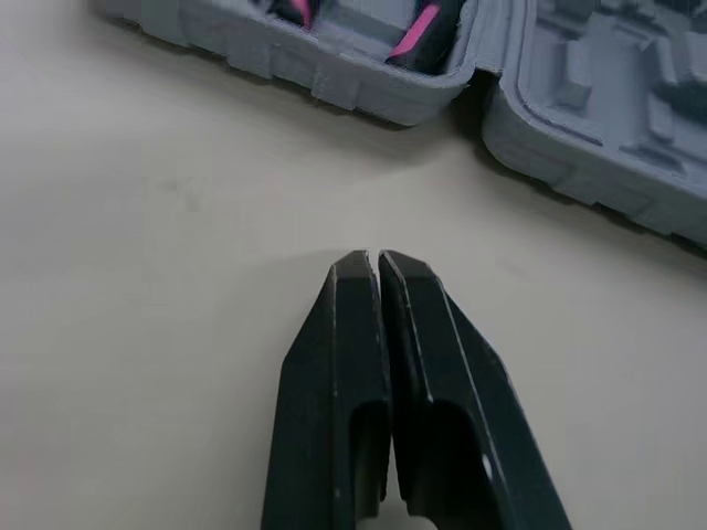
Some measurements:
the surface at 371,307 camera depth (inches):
2.6
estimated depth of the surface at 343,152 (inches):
5.0
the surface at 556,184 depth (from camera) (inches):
5.1
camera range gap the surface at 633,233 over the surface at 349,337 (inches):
2.9
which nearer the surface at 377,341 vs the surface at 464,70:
surface at 377,341
